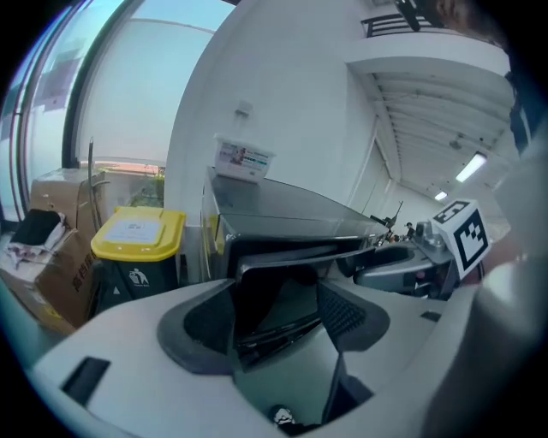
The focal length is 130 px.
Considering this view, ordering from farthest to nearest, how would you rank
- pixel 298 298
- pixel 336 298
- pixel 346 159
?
pixel 346 159 > pixel 298 298 > pixel 336 298

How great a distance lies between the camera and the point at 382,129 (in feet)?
5.739

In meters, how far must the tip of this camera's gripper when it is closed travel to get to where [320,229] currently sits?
0.057

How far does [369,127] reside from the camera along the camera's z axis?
1523 millimetres

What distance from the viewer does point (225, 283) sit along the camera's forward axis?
71 millimetres

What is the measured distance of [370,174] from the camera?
2529mm

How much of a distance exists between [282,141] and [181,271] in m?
1.253

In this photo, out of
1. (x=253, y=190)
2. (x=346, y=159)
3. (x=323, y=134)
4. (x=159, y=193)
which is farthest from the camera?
(x=346, y=159)

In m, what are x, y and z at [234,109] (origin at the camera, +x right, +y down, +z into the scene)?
(-0.256, -0.660, 0.625)

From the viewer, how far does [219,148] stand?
10.16 inches

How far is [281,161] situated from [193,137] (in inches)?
25.46

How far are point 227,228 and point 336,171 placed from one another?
5.471 feet

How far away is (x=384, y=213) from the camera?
4.197 meters

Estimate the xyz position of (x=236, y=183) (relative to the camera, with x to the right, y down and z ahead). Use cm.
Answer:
(-8.5, -7.3, 26.5)

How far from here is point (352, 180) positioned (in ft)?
5.911

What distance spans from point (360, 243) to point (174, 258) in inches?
23.71

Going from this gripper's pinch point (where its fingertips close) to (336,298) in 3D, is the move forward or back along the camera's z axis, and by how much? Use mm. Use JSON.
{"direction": "back", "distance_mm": 46}

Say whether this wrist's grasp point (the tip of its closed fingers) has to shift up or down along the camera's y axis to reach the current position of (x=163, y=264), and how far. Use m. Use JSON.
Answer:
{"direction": "down", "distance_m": 0.125}

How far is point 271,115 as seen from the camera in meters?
0.763

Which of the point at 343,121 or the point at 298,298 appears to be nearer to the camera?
the point at 298,298

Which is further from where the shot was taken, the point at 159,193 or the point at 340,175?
the point at 340,175

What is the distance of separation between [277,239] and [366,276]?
119 millimetres

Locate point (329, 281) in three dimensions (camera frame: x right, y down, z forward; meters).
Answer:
(0.036, 0.044, 0.080)

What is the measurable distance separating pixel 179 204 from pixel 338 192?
1807 millimetres

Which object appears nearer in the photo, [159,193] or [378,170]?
[159,193]

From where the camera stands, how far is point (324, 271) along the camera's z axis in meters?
0.102

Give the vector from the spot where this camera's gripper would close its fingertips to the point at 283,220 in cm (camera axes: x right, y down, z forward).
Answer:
(-0.1, -5.1, 1.1)
